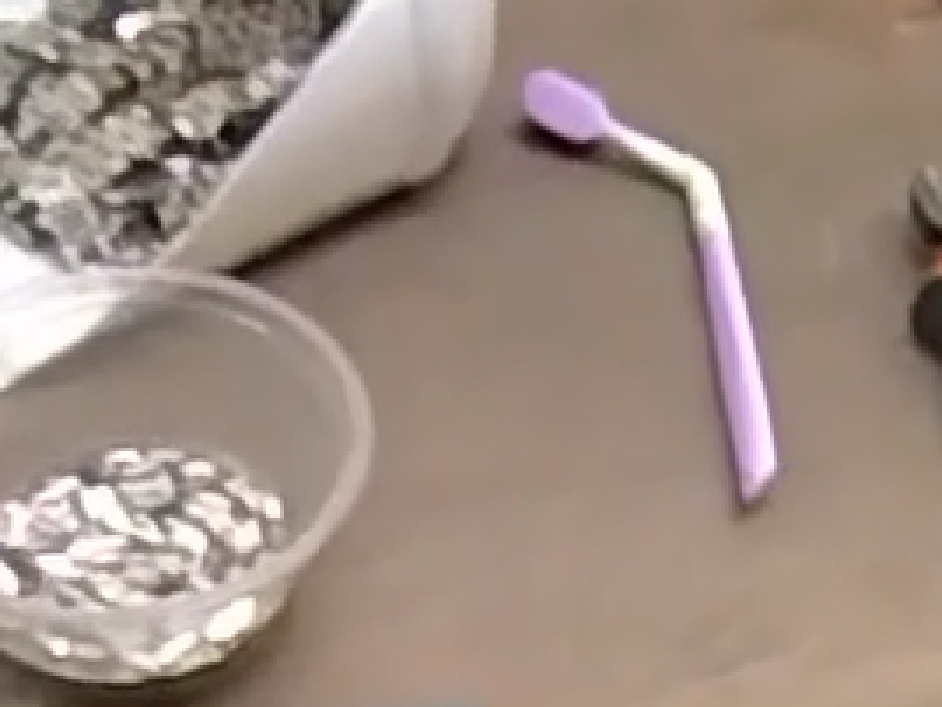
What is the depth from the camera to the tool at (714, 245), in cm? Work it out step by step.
Edges: (541, 69), (772, 487)
Actual span parallel to the image plane: about 13.2 cm
Apparent span = sqrt((772 - 541)^2 + (487 - 69)^2) = 478 px
Focal length: about 2150 px
Depth = focal length * actual span / apparent span = 2150 * 13.2 / 478 = 59.4 cm
